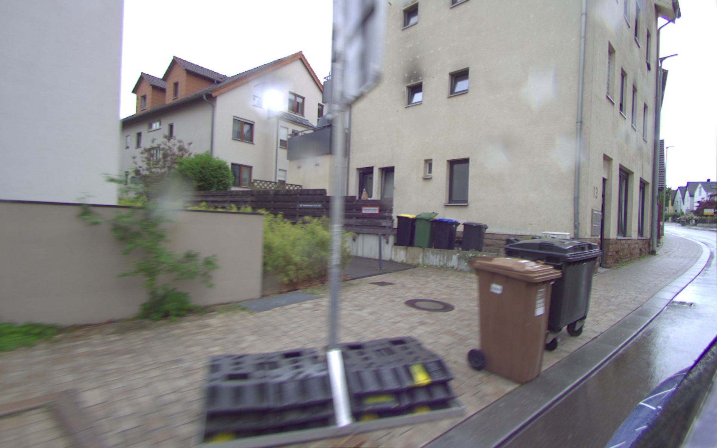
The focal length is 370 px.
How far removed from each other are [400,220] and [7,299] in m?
8.74

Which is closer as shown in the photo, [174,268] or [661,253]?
[174,268]

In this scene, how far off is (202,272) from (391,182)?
1041 centimetres

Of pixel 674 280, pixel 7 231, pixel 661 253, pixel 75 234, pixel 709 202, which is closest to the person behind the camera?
pixel 7 231

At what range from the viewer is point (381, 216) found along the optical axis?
11.1 meters

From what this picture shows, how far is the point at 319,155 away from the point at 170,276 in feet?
37.5

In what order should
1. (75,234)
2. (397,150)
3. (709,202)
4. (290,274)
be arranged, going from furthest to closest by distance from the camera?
(709,202) > (397,150) > (290,274) > (75,234)

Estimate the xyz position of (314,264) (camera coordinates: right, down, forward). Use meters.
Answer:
(-0.75, 0.83, 7.12)

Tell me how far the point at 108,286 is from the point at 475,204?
9.89 m

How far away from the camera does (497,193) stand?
11.1 m

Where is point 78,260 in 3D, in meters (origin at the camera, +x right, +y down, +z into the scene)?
(-3.18, 0.45, 4.29)

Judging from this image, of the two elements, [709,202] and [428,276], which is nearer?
[428,276]

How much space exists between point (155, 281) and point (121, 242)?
0.65 metres

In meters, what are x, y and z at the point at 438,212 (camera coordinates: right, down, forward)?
(2.48, -0.21, 10.88)

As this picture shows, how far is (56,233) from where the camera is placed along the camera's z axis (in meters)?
4.17

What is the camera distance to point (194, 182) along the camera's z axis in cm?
1716

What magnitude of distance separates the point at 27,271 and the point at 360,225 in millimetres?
8510

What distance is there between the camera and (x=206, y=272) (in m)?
5.35

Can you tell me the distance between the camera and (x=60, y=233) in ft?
13.7

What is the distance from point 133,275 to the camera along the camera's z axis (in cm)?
453

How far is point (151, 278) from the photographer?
4.51m

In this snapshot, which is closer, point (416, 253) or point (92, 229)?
point (92, 229)

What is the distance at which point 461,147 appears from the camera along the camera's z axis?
11973mm
